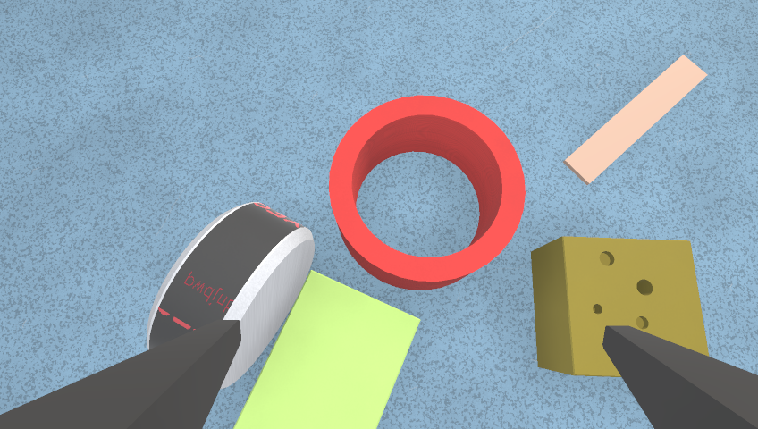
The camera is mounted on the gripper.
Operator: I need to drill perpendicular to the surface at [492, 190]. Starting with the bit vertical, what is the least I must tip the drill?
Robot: 90°
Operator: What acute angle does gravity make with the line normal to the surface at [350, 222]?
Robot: 0°
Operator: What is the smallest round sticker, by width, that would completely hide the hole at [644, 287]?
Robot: 8 mm
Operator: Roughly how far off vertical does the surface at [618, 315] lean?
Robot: 90°
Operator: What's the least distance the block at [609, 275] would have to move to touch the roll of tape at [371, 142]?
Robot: 23 mm
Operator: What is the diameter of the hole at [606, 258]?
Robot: 7 mm
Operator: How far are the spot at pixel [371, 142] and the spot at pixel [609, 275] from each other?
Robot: 136 mm
